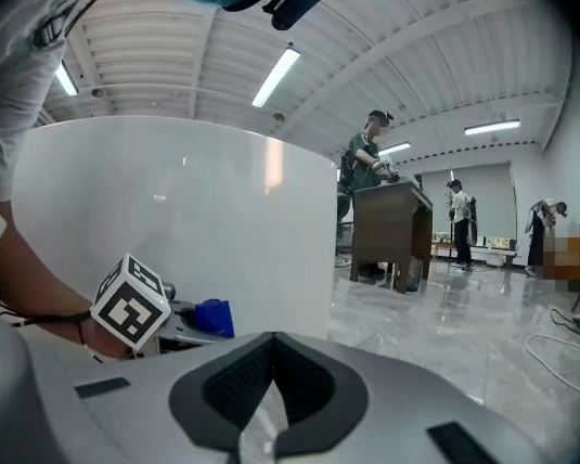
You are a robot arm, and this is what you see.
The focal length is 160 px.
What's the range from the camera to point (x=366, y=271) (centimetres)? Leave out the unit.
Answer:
153.4
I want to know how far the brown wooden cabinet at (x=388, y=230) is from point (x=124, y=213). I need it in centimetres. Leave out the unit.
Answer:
135.2
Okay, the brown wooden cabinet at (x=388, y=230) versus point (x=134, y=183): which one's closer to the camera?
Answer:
point (x=134, y=183)
